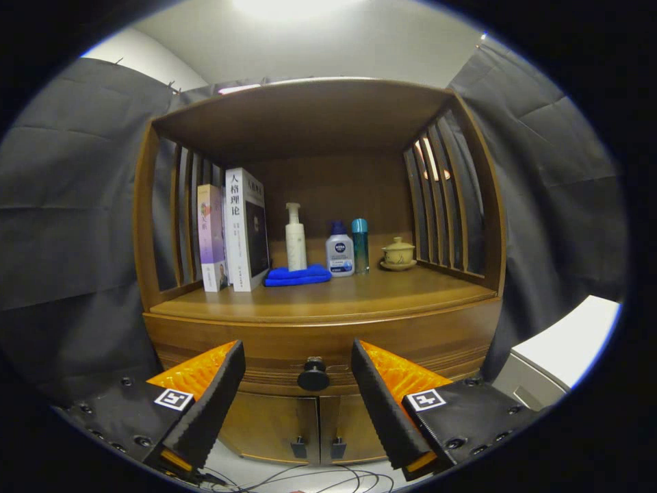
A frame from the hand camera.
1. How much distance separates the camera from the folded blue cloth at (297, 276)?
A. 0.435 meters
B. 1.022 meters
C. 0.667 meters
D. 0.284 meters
A. 0.435 meters
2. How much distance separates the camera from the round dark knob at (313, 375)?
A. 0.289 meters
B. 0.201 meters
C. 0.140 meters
B. 0.201 meters
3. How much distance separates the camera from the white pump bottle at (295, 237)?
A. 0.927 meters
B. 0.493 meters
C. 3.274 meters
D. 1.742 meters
B. 0.493 meters
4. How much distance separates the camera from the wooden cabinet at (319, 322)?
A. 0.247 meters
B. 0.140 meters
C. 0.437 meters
A. 0.247 meters
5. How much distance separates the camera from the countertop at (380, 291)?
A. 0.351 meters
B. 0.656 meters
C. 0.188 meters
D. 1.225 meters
A. 0.351 meters
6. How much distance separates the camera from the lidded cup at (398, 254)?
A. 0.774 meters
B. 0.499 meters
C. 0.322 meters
B. 0.499 meters
